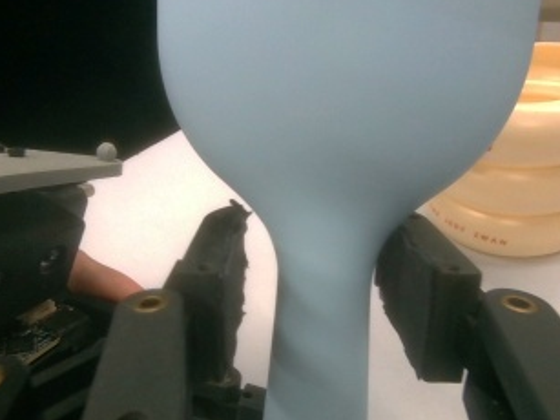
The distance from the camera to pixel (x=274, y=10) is 7 centimeters.
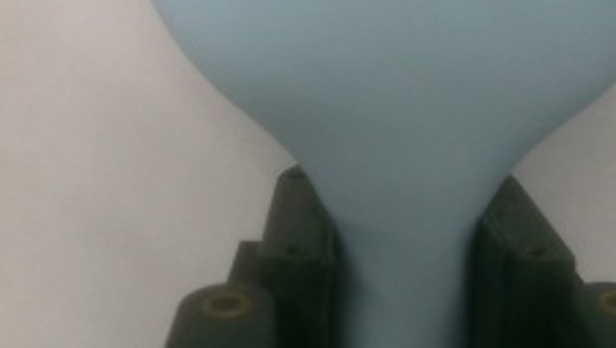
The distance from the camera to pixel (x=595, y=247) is 12 centimeters.
